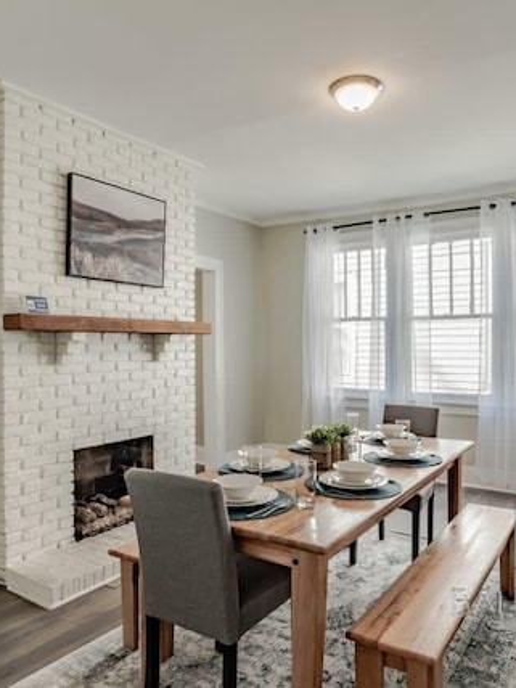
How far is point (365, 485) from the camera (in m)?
2.346
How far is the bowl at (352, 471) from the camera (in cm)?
230.9
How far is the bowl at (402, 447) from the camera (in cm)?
278.5
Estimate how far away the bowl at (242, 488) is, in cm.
213.3
